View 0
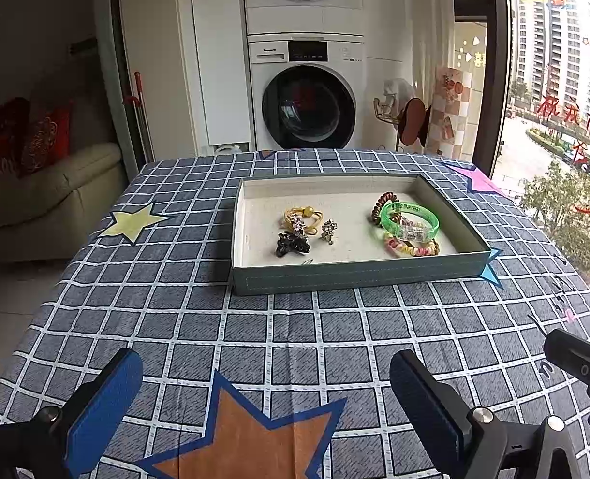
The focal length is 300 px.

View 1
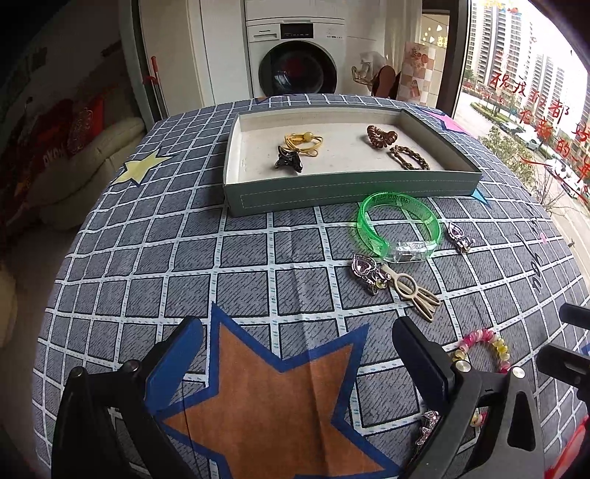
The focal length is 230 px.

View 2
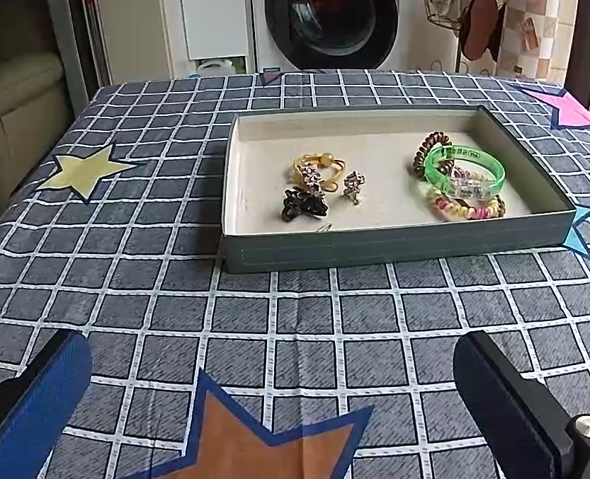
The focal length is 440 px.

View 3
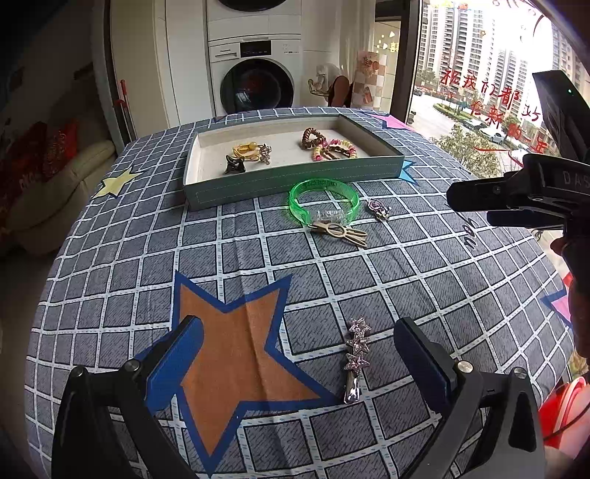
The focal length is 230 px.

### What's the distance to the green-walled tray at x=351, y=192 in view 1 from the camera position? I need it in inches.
7.8

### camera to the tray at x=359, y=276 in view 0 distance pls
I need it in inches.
11.2

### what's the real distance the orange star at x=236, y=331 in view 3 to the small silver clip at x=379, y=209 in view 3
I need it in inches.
7.5

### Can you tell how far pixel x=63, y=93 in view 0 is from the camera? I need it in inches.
47.7

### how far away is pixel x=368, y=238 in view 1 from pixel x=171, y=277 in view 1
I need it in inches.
6.2

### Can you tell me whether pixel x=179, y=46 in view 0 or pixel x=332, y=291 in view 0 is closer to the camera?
pixel x=332, y=291 in view 0

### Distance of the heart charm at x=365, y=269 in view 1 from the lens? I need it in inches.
6.3

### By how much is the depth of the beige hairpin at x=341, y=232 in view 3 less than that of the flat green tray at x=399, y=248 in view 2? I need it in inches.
3.9

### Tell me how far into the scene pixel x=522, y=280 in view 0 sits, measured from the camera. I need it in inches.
11.7

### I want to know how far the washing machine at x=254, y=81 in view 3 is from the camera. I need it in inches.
42.5

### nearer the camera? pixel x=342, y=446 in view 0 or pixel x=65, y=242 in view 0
pixel x=342, y=446 in view 0

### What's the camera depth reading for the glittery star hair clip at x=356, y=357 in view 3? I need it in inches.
5.3

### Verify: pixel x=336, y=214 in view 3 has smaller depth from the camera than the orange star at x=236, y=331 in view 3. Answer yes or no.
no

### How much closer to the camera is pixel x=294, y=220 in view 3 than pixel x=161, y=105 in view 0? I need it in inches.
34.0

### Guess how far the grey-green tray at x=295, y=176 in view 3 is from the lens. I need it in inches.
9.9

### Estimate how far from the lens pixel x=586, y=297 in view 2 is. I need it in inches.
11.2

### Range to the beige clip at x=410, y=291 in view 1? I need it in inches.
5.8

